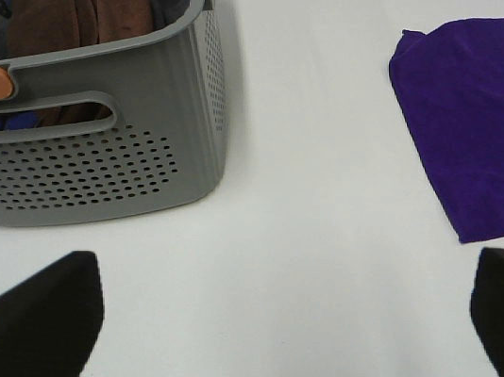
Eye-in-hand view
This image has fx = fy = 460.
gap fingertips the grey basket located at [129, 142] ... 270 mm
